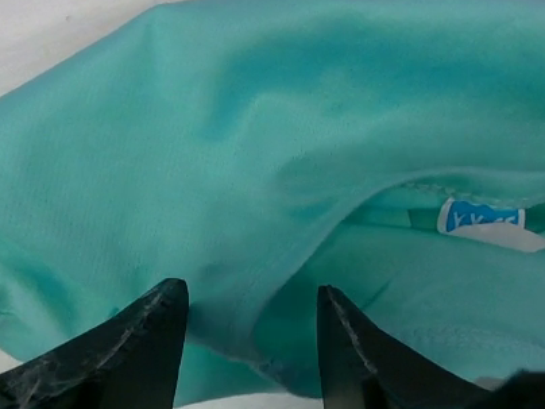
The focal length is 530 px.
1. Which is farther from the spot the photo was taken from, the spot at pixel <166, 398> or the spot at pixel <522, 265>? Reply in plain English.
The spot at pixel <522, 265> sits farther back.
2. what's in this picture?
a rumpled teal piece of fabric with a small blue and white label lies on a white surface, with two dark gripper fingers in front of it.
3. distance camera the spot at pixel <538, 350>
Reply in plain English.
I'd estimate 16.1 centimeters.
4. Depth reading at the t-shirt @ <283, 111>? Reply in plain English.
Depth: 16.9 centimeters.
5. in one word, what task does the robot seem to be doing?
folding
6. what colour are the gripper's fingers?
black
